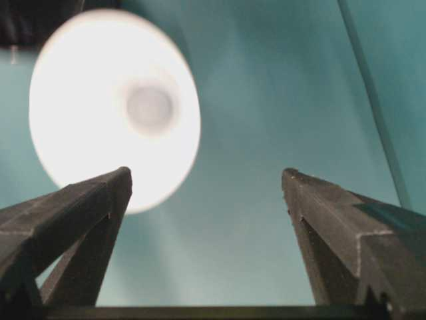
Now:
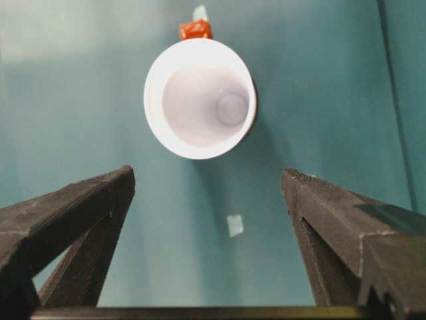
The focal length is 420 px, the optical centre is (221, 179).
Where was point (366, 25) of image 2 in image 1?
out of view
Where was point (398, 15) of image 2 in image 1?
out of view
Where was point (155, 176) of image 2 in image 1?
[13, 118]
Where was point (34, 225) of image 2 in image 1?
on the gripper
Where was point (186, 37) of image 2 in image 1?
out of view
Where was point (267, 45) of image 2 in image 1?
out of view
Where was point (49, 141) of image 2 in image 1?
out of view
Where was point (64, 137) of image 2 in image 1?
out of view
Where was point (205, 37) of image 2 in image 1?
out of view
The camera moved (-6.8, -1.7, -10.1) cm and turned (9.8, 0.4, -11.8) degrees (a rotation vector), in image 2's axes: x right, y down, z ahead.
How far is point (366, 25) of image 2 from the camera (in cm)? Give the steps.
In image 1: out of view, so can't triangulate
Estimated depth ≈ 35.0 cm
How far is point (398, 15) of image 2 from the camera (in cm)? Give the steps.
In image 1: out of view, so can't triangulate
Estimated depth ≈ 34.8 cm
